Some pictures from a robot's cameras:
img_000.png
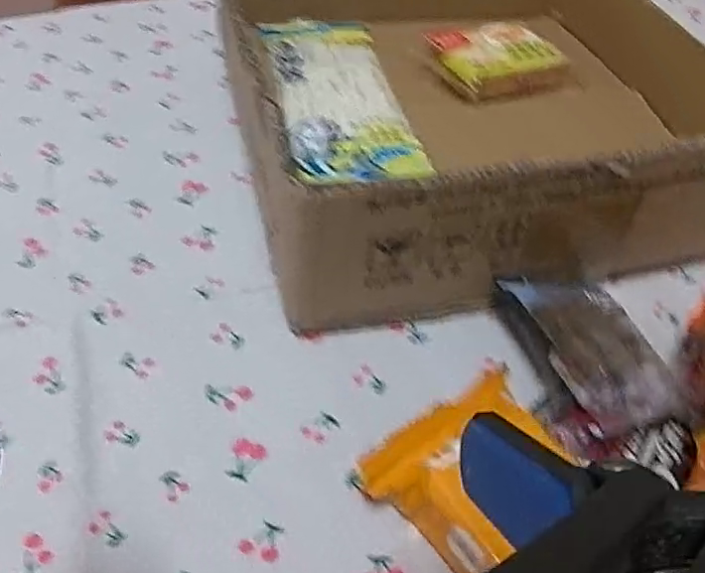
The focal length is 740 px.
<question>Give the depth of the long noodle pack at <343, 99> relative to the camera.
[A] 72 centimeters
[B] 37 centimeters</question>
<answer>B</answer>
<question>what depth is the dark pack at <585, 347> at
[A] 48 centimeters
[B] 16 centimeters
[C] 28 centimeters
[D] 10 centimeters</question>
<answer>C</answer>
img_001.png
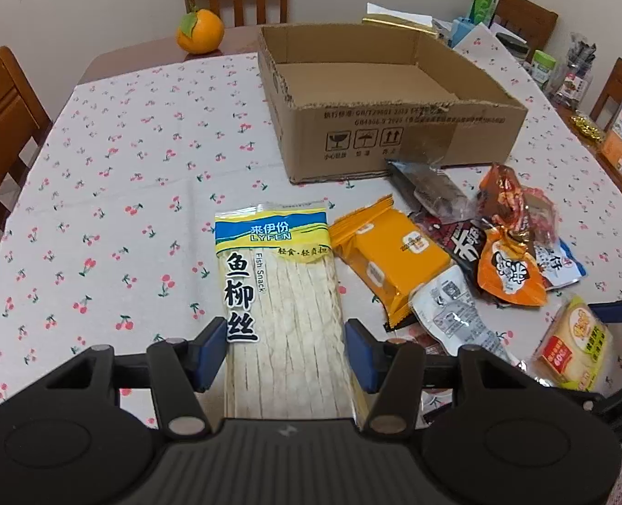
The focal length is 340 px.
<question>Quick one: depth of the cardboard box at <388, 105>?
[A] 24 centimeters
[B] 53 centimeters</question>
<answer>A</answer>
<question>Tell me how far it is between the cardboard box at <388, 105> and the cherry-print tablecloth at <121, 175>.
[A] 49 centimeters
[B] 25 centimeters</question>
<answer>B</answer>
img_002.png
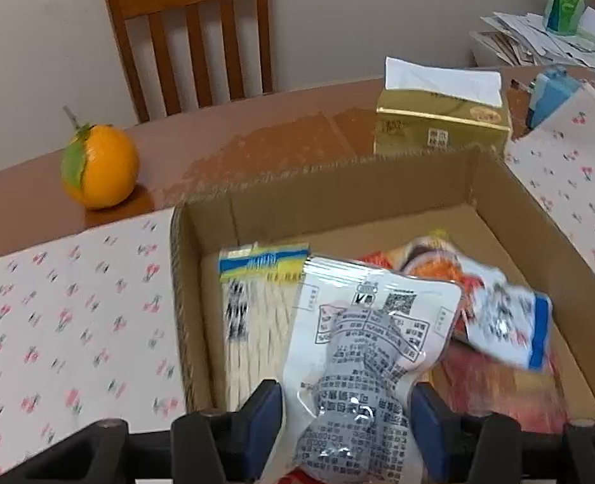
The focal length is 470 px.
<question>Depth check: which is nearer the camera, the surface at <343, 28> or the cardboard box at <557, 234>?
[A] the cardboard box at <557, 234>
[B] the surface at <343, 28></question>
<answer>A</answer>
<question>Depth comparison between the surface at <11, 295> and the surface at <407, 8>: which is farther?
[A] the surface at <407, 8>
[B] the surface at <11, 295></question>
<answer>A</answer>
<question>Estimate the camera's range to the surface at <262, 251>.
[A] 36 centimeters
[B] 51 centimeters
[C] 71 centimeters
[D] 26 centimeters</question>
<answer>A</answer>
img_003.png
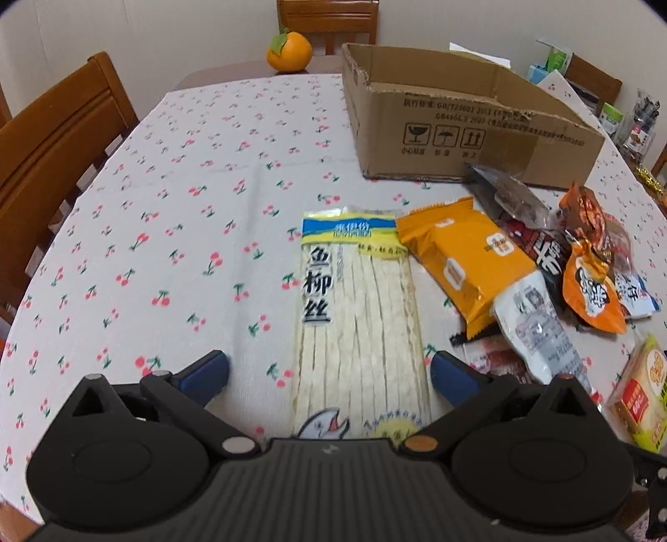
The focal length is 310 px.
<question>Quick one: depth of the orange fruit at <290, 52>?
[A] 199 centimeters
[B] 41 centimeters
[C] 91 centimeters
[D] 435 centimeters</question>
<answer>B</answer>
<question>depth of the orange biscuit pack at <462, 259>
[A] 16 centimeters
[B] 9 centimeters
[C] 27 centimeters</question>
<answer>A</answer>
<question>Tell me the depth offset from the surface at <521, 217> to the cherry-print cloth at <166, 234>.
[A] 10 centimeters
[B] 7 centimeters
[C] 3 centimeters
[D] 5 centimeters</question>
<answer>C</answer>
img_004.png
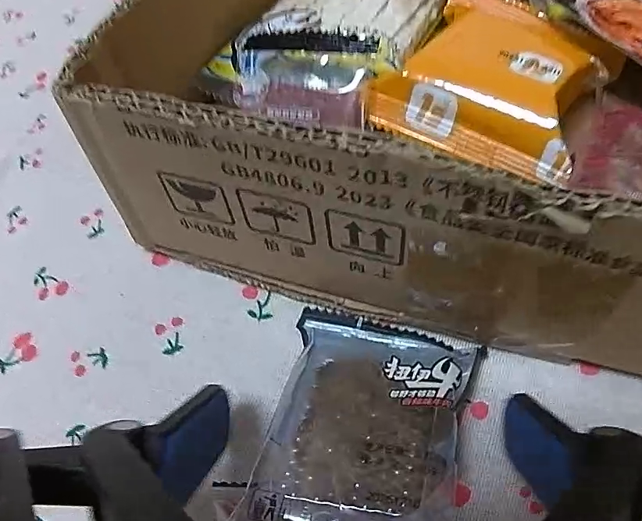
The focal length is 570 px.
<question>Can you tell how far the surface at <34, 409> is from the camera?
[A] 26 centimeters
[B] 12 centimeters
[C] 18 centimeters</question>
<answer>C</answer>
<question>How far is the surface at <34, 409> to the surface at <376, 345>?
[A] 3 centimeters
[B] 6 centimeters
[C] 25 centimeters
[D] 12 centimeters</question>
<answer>D</answer>
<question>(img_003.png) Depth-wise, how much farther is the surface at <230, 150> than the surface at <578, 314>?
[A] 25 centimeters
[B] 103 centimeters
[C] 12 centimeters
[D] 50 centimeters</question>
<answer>C</answer>
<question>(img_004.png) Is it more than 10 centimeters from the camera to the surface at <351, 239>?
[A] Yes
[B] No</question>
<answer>A</answer>
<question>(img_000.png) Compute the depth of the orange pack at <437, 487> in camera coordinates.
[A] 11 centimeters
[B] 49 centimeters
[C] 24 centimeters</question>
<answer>C</answer>
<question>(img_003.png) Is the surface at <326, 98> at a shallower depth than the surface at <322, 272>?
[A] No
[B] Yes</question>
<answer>A</answer>
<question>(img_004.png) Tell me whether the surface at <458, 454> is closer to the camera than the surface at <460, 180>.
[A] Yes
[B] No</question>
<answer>B</answer>
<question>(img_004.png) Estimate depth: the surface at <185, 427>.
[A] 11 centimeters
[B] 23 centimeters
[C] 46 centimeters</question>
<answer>A</answer>
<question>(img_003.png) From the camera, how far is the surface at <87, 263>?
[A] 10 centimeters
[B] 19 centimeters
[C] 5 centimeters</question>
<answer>B</answer>
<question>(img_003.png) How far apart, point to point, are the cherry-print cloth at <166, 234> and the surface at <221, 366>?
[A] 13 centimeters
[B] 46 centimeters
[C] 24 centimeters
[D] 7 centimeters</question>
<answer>A</answer>
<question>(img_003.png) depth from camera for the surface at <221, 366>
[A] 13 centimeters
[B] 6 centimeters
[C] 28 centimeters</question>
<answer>A</answer>
